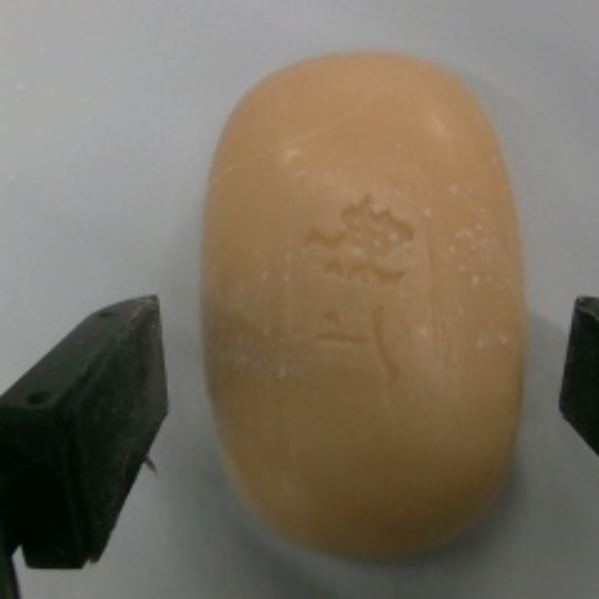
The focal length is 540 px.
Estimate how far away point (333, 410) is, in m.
0.089
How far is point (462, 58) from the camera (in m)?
0.114
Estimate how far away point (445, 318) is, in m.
0.088
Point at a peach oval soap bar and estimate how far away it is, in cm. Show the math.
Position in the image: (365, 300)
Endpoints: (364, 53), (364, 555)
Size in the image = 555 - 53 = 502 px
Actual size ~ 9.0 cm
Distance from the camera = focal length * actual size / size in the image = 540 * 9.0 / 502 = 9.7 cm
